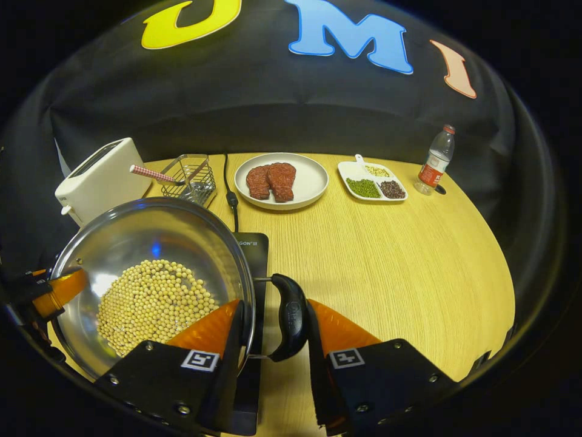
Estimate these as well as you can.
From the divided dish at x=373, y=182 to the wooden table at x=396, y=273 it is 251 mm.
From the pot at x=147, y=236 to the surface at x=131, y=179 it is 241 mm.
From the surface at x=287, y=77 to the surface at x=171, y=237 it is 471 mm.
From the surface at x=155, y=285 to the surface at x=376, y=322 it is 292 mm.
